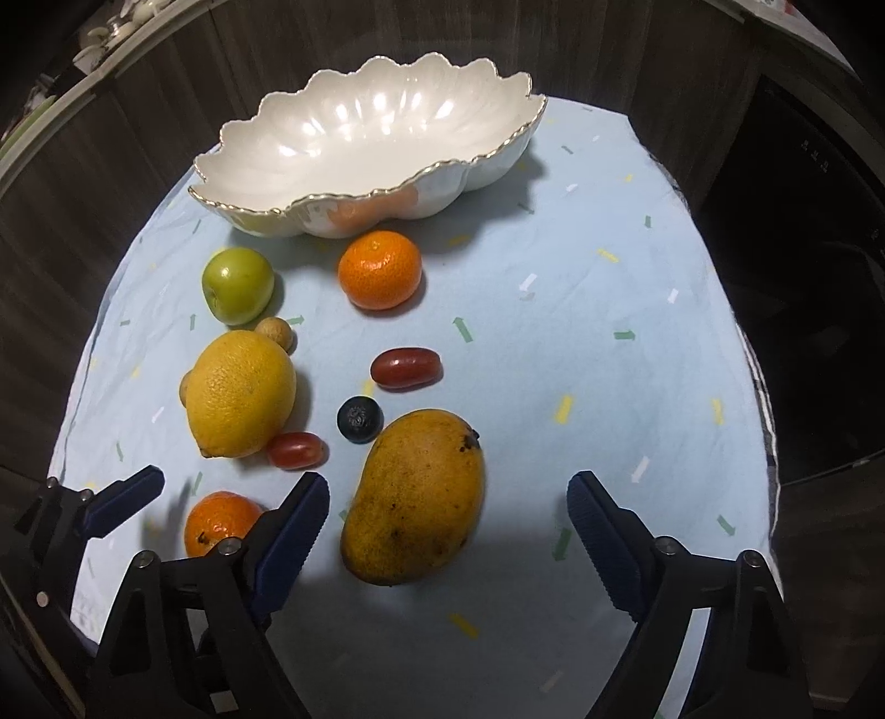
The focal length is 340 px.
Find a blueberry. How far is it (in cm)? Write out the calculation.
Location: (360, 420)
Opposite edges: (360, 396), (360, 443)
Size in the image = 443 - 396 = 47 px
Real size ~ 2.2 cm
Distance = focal length * real size / size in the image = 340 * 2.2 / 47 = 15.9 cm
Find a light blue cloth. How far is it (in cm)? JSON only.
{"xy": [582, 248], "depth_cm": 19.5}
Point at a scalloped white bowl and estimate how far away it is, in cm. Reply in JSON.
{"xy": [345, 153], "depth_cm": 25.0}
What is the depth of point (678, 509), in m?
0.131
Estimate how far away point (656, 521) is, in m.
0.131
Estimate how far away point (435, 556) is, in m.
0.111
